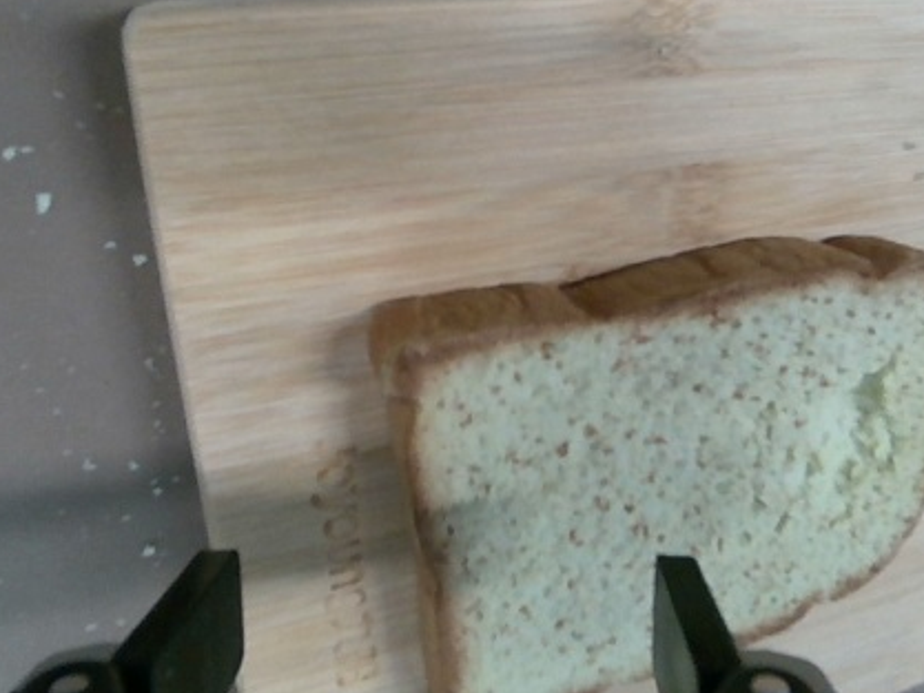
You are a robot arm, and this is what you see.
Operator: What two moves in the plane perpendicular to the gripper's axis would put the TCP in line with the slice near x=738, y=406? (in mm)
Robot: right by 61 mm; up by 28 mm
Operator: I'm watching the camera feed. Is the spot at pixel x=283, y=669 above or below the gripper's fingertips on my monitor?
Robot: below
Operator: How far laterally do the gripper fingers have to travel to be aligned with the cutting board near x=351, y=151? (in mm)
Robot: left by 18 mm
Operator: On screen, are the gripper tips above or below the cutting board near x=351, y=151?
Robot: below
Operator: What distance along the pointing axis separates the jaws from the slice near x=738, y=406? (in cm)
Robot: ~2.8 cm
